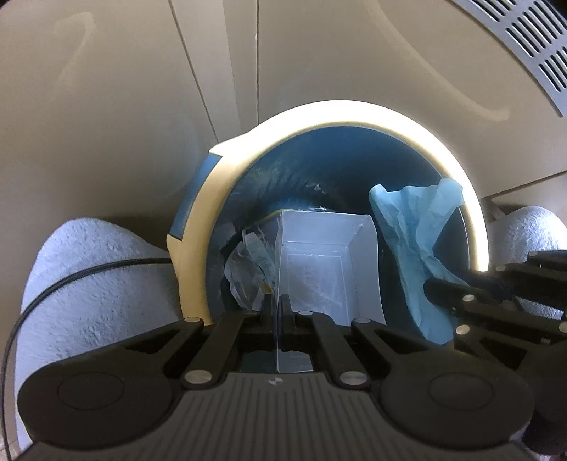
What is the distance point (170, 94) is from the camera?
0.778ft

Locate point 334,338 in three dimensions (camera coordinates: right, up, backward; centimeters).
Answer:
(1.9, -3.4, -8.1)

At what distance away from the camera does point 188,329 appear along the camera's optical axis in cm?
8.4

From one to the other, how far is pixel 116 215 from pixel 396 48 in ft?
1.13

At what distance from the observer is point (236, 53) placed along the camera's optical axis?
0.29m

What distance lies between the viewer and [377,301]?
161 millimetres

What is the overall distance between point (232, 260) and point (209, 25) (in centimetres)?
26.7

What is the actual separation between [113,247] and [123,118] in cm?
11.9

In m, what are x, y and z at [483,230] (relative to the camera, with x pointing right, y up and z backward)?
(0.205, 0.005, -0.203)

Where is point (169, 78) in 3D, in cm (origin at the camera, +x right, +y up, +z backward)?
(-11.0, 16.2, -21.9)

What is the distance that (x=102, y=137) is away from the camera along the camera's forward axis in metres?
0.18

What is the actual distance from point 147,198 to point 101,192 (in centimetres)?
9.8

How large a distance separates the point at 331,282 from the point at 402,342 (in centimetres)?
10.5

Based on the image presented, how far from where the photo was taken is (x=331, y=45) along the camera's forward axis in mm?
213

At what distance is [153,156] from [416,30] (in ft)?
1.00

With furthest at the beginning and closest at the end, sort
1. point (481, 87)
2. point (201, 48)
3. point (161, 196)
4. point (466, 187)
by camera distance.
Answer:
point (161, 196) > point (201, 48) > point (466, 187) > point (481, 87)

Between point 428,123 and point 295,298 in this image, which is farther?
point 428,123

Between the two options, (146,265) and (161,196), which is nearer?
(146,265)

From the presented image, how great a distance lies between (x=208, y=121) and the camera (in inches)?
14.04

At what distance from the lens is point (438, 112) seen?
21.8cm

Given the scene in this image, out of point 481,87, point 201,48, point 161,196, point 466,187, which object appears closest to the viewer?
point 481,87

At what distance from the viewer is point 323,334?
83 millimetres
